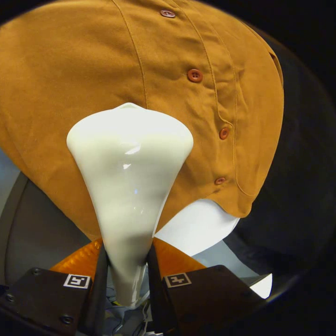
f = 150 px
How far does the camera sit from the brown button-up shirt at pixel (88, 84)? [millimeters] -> Roughly 100 millimeters from the viewpoint.
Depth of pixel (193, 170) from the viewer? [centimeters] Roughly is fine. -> 18 centimeters or so.
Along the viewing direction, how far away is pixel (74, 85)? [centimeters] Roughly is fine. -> Depth: 10 centimeters.
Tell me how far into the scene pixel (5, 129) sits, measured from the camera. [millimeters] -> Its depth is about 81 millimeters.
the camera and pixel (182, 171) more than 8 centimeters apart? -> Yes.
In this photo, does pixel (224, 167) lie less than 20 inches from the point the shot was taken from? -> Yes.
